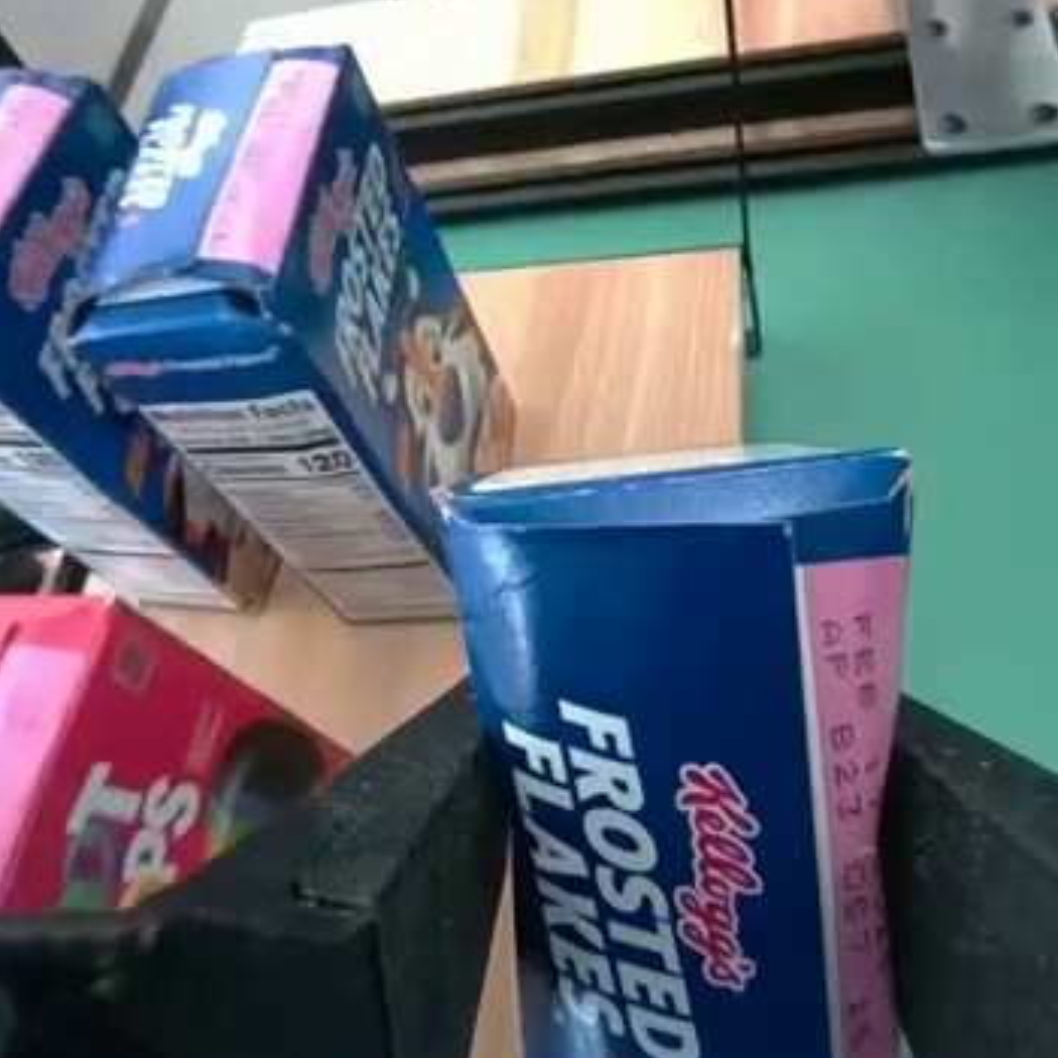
> Before I go further, how long is the blue cereal box at (282,331)?
130 mm.
> From where the camera stands, is the blue cereal box at (282,331) or the red box at (46,760) closer?
The red box.
